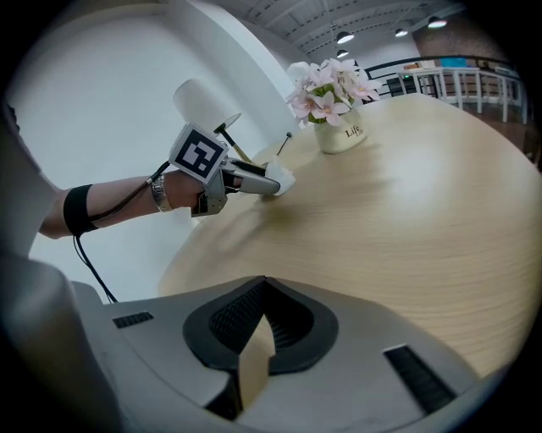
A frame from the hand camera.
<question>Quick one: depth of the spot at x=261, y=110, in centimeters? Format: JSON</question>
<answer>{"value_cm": 87.1}</answer>
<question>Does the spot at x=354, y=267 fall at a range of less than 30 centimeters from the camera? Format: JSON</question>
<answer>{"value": true}</answer>
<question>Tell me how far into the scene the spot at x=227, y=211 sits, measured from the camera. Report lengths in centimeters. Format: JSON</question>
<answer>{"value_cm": 43.2}</answer>
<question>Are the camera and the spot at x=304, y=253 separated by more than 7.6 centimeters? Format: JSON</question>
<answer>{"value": true}</answer>
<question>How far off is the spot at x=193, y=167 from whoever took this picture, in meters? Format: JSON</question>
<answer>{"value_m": 0.159}</answer>
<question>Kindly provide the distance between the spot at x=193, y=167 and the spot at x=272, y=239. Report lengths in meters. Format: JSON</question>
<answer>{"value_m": 0.165}</answer>
